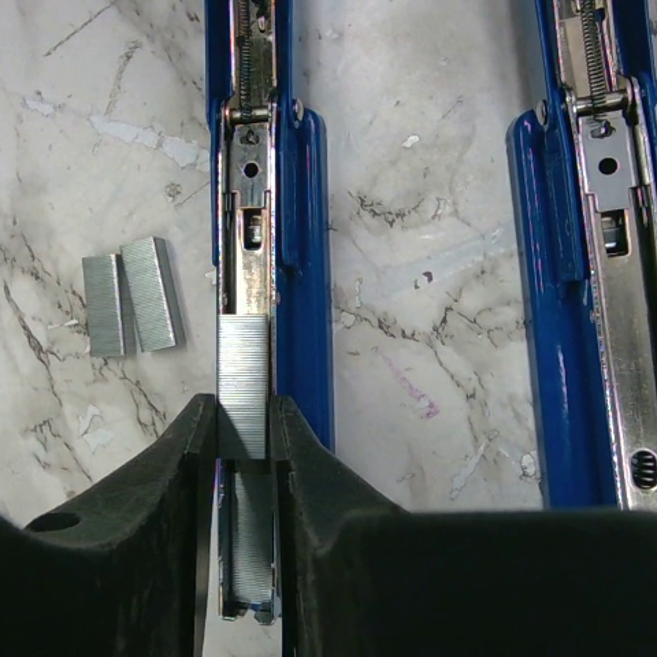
### Width across the silver staple strip @ [242, 329], please.
A: 2.3 centimetres
B: 4.2 centimetres
C: 1.3 centimetres
D: 7.5 centimetres
C

### Jaw opening for the short ribbed silver-grey strip @ [147, 253]?
1.4 centimetres

### Is the silver staple strip @ [242, 329] or is the short ribbed silver-grey strip @ [147, 253] the farther one from the camera?
A: the short ribbed silver-grey strip
B: the silver staple strip
A

### Distance, the silver staple strip @ [242, 329] to the short ribbed silver-grey strip @ [147, 253]?
A: 5.4 centimetres
B: 3.0 centimetres
A

### Compute the real length of the short ribbed silver-grey strip @ [147, 253].
A: 3.5 centimetres
B: 7.0 centimetres
A

### Tell me how long the silver staple strip @ [242, 329] is, end to end.
A: 2.2 centimetres
B: 3.6 centimetres
C: 8.9 centimetres
D: 5.6 centimetres
B

